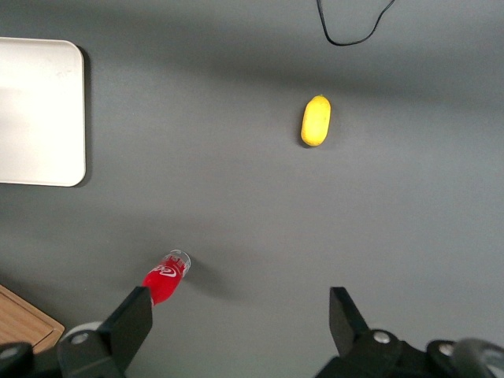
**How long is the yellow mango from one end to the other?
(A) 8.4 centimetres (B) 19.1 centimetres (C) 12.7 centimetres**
A

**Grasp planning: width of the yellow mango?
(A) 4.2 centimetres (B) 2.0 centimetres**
A

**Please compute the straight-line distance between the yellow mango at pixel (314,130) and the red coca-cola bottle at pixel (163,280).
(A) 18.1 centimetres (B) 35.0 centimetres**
B

